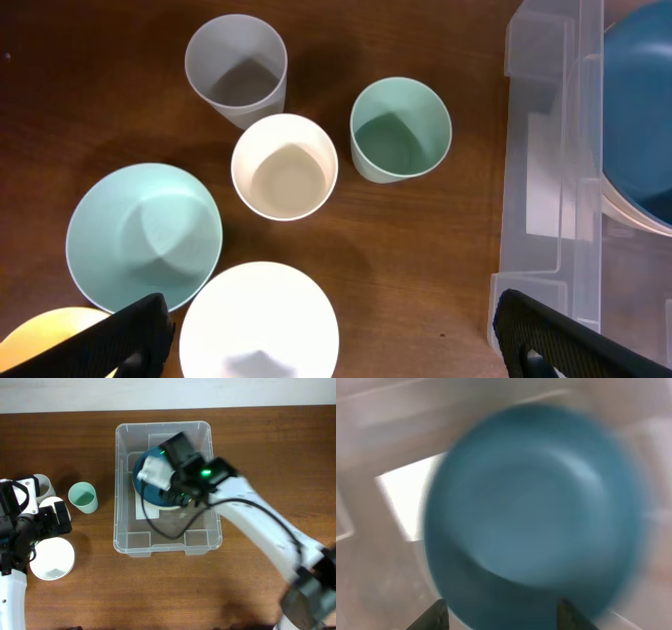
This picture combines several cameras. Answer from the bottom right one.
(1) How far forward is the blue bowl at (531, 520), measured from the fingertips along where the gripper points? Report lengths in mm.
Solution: 168 millimetres.
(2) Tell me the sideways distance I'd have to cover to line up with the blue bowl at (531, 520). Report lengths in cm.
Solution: It comes to 3.5 centimetres right.
